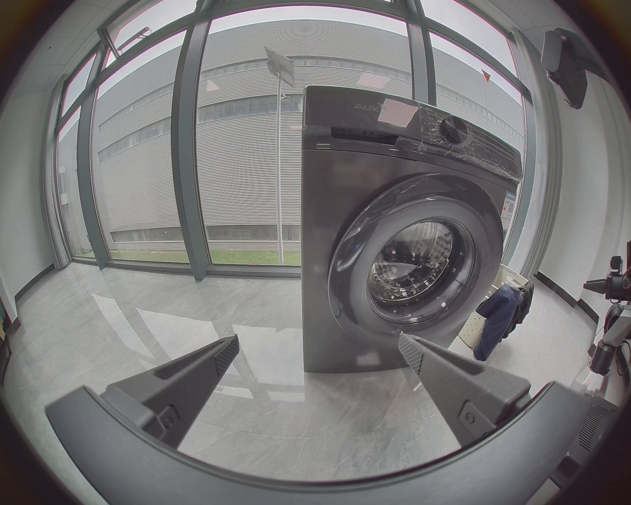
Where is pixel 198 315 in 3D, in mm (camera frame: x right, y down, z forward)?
(-637, 349, 795)

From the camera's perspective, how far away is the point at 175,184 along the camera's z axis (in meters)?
0.83

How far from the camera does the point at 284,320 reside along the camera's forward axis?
0.83 m

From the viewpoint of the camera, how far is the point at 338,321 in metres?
0.39

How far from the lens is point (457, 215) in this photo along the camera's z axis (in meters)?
0.29

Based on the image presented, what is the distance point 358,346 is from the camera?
479 millimetres

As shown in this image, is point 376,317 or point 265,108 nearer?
point 376,317

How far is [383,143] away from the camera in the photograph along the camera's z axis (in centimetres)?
25.9

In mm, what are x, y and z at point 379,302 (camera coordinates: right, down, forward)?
(179, 141, 446)

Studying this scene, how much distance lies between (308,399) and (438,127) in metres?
0.83

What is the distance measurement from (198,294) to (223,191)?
2.269 feet

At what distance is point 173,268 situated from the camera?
114.5 cm

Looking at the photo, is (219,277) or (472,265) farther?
(219,277)

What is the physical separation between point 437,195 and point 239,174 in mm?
1056

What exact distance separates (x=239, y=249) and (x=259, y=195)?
1.366 feet

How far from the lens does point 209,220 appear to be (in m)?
1.08

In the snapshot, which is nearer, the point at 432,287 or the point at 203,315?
the point at 432,287
